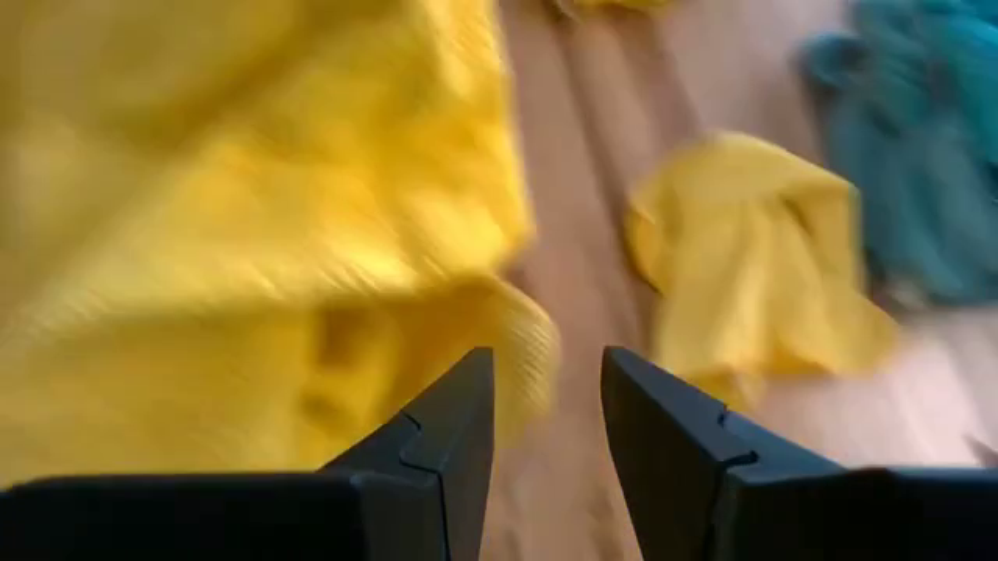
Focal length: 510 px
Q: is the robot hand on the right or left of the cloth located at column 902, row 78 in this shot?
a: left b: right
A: a: left
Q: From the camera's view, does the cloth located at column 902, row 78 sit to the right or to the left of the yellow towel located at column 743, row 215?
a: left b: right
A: b: right
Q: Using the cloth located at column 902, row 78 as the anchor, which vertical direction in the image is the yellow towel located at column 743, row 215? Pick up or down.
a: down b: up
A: a: down
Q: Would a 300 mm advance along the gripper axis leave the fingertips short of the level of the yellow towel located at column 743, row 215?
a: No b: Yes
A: a: No
